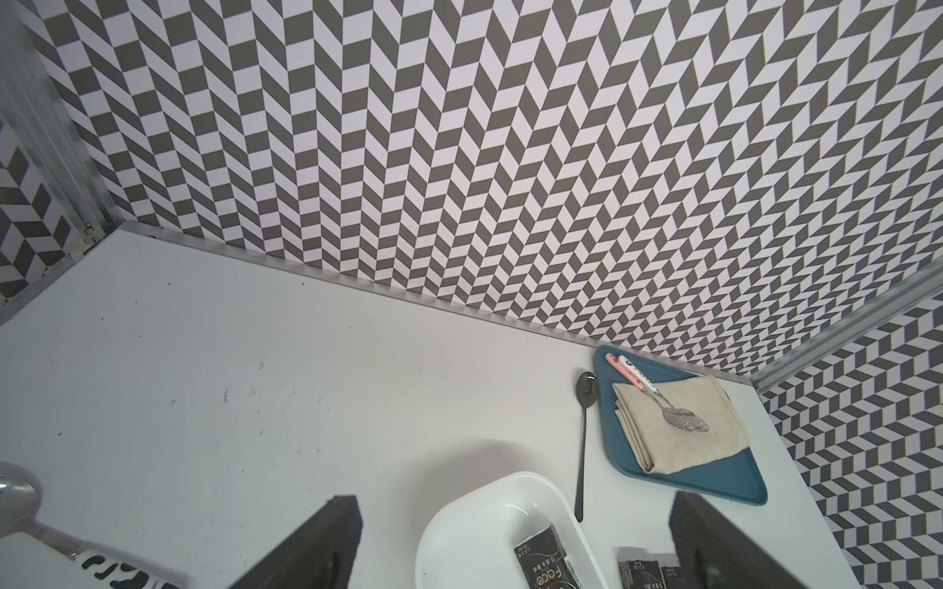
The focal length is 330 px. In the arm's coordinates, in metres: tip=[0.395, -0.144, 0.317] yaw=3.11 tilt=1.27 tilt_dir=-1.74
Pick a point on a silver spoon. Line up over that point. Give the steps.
Silver spoon: pixel (113, 571)
Going straight down, the gripper lands: below the image
Offset right in the image ~ -0.193 m
Offset up in the image ~ 0.012 m
Image right, in the arm's axes = (cos(yaw), sin(yaw)) = (cos(3.11), sin(3.11)) = (-1.000, 0.032)
Image up, in the arm's axes = (-sin(yaw), cos(yaw)) = (-0.032, -1.000)
Move = offset right * image right + offset up * image up = -0.193 * (-1.000, 0.032) + 0.012 * (-0.032, -1.000) = (0.193, -0.018) m
Goal = tip + move = (0.395, -0.144) + (0.193, -0.018) = (0.588, -0.162) m
Length of the move = sqrt(0.193**2 + (-0.018)**2) = 0.194 m
Lined up already (within 0.02 m)? 0.194 >= 0.02, so no
